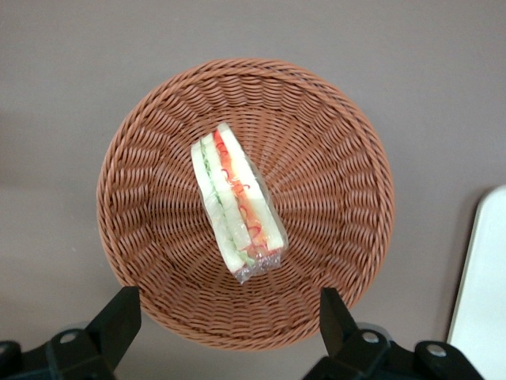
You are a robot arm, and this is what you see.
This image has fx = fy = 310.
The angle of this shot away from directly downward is 6 deg.
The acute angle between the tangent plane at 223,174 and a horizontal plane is 40 deg.
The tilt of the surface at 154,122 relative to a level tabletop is 62 deg.
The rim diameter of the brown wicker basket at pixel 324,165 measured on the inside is 27.1 cm.
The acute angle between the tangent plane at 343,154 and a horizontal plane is 65 deg.
